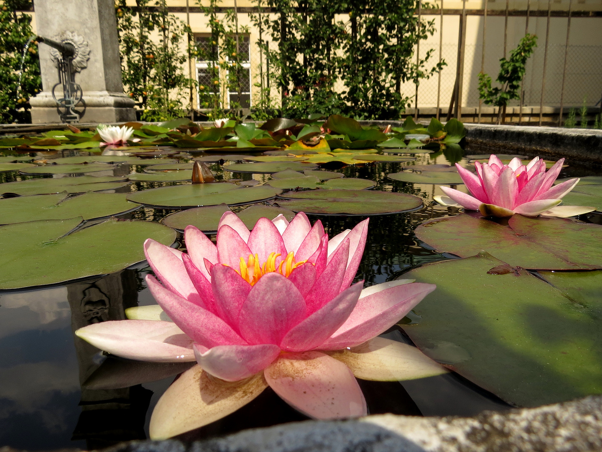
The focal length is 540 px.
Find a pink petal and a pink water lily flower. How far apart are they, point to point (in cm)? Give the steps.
Pink petal: at (140, 340), depth ≈ 19.7 cm
Pink water lily flower: at (265, 323), depth ≈ 19.2 cm
Difference across the image ≈ 4.6 cm
Depth difference = 19.7 − 19.2 = 0.5 cm
Total distance = √(difference across the image² + depth difference²) = √(4.6² + 0.5²) = 4.6 cm
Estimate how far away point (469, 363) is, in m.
0.198
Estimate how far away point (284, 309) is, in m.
0.192
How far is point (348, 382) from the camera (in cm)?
19.2
